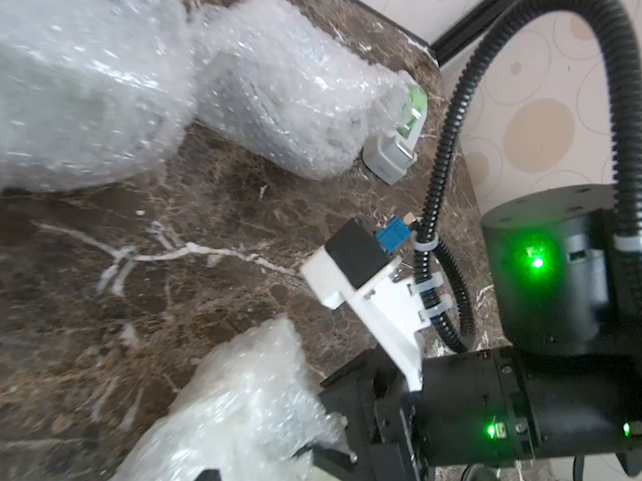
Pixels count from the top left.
Does the point at [224, 237] appear closer to the camera than the point at [117, 445] in this picture? Format: JSON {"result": false}
Is the point at [270, 459] nearer than 40 centimeters to the camera or not? Format: JSON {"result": true}
Between the point at [300, 248] and the point at [572, 430], which is further from where the shot was taken? Format: JSON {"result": "point at [300, 248]"}
Is the point at [87, 280] farther from the camera than the point at [26, 471]? Format: JSON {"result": true}
How far would I have to move to get from the point at [572, 430] to the point at [87, 280] in a straight line? Use cm. Format: JSON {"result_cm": 27.0}
